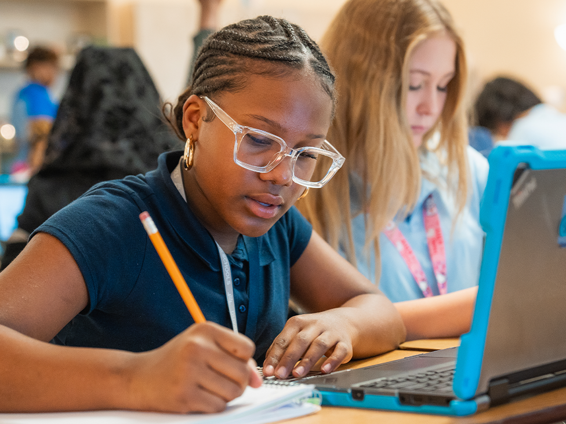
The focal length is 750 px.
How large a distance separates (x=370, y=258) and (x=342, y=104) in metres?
0.37

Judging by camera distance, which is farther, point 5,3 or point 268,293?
point 5,3

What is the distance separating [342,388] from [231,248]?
0.42m

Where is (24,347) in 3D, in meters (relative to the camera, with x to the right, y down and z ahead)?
(-0.28, 0.14, 0.79)

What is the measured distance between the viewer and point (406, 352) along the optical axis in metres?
1.19

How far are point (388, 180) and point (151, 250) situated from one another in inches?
30.9

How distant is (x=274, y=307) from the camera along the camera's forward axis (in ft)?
4.06

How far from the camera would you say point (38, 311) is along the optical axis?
2.86 feet

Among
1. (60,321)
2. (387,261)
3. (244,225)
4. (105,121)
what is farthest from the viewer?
(105,121)

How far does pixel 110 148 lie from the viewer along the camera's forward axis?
2.08 metres

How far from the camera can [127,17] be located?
19.1 feet

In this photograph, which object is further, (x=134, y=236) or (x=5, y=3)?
(x=5, y=3)

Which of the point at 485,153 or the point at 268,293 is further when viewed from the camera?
the point at 485,153

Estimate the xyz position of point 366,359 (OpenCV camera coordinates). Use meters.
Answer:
(0.13, 0.22, 1.13)

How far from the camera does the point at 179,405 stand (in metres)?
0.73

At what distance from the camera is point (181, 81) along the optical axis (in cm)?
595

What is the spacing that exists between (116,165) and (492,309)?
1.48 m

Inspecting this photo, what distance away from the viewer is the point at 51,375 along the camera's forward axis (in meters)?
0.76

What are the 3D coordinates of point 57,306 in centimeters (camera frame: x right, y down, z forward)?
(-27, 11, 90)

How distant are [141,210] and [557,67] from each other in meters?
7.18

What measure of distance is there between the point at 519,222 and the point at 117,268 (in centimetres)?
54

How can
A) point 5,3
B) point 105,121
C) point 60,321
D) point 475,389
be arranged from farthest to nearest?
point 5,3 > point 105,121 > point 60,321 > point 475,389

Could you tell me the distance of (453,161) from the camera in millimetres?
1916
